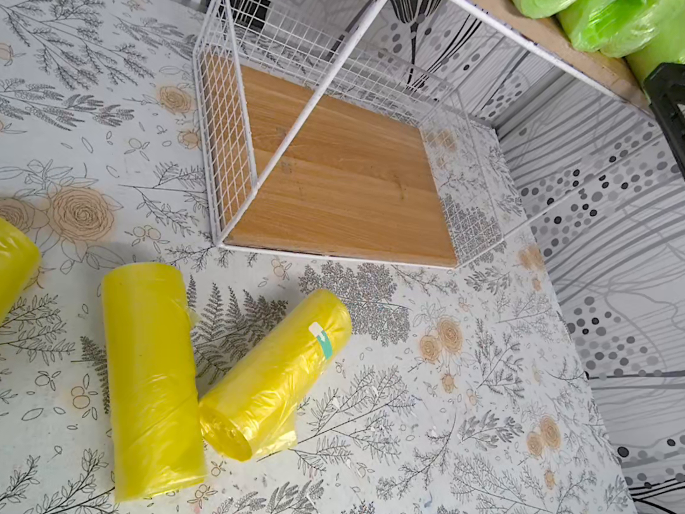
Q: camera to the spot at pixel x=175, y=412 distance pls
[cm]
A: 24.4cm
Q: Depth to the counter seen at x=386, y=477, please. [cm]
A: 35.7cm
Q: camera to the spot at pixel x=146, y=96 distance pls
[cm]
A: 38.5cm
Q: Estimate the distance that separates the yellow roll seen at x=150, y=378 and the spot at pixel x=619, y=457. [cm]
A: 69.2cm
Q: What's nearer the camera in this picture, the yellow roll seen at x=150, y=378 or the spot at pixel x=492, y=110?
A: The yellow roll seen at x=150, y=378
